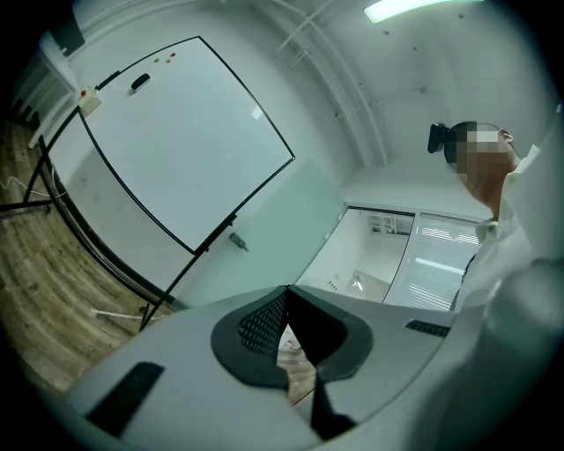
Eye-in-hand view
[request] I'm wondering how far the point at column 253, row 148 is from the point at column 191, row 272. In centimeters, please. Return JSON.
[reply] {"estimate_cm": 117.9}
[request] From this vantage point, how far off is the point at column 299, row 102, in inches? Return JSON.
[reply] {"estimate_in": 57.4}
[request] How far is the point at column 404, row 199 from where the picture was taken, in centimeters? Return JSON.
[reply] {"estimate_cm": 125.2}
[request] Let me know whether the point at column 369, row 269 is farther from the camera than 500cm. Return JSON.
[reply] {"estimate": false}
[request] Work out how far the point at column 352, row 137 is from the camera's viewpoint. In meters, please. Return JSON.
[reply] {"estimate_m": 1.997}
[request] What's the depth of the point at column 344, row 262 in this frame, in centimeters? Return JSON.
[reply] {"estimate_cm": 245.7}
